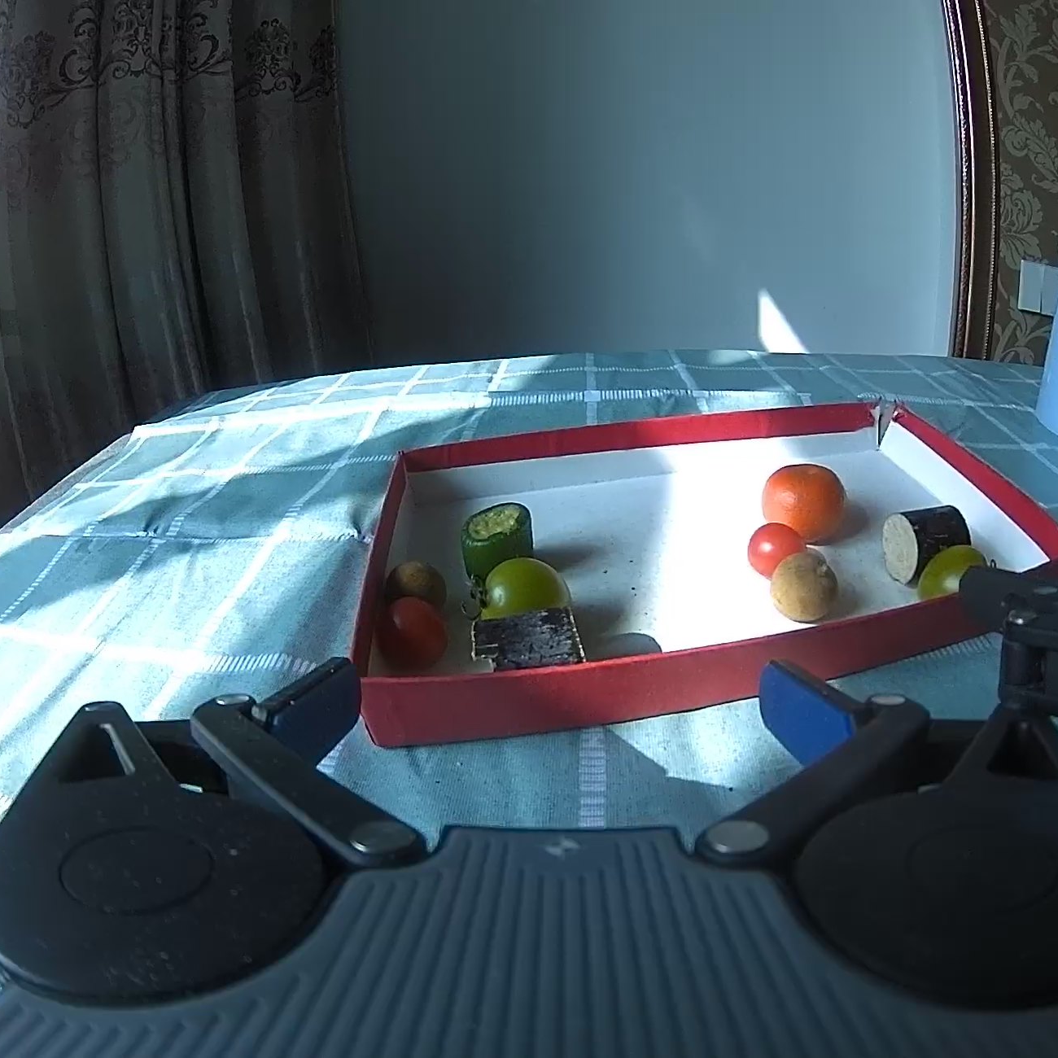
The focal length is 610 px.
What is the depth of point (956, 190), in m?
0.77
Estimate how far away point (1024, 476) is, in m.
0.34
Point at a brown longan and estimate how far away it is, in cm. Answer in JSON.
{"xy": [414, 583], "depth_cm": 24.1}
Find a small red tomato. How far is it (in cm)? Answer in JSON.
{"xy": [414, 631], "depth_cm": 22.2}
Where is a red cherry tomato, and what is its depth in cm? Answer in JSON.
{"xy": [776, 549], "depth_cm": 25.6}
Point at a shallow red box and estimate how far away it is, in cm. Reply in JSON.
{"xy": [496, 708], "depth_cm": 18.7}
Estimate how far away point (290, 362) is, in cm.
116.3
